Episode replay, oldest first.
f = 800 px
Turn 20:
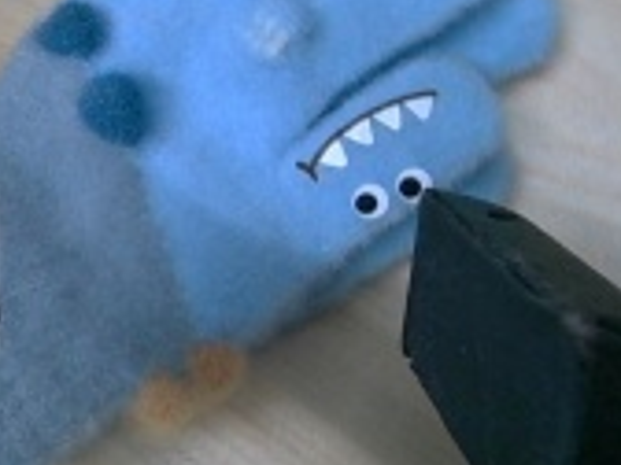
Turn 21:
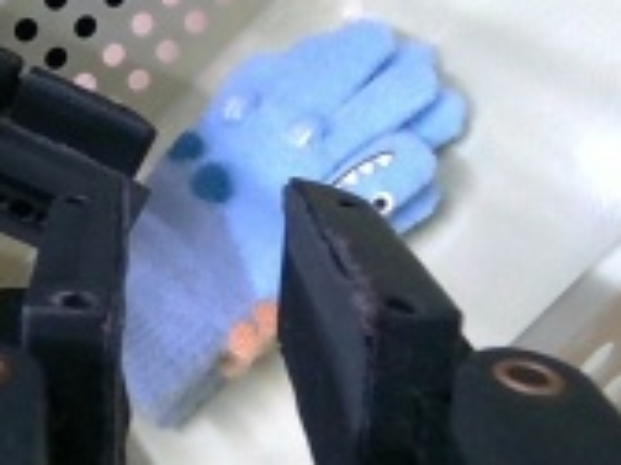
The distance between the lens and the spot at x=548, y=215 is 22.1 cm.
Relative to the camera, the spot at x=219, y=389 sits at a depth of 23.3 cm.
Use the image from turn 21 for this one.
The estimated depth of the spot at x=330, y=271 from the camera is 8.8 cm.
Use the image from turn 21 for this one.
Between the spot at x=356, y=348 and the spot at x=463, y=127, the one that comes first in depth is the spot at x=356, y=348.
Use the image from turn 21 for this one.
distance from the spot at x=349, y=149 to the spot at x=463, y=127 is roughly 3.4 cm
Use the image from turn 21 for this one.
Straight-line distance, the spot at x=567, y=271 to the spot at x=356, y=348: 14.4 cm.
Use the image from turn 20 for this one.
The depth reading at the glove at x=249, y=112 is 13.9 cm.
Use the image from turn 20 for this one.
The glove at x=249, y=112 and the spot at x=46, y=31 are 4.0 cm apart.
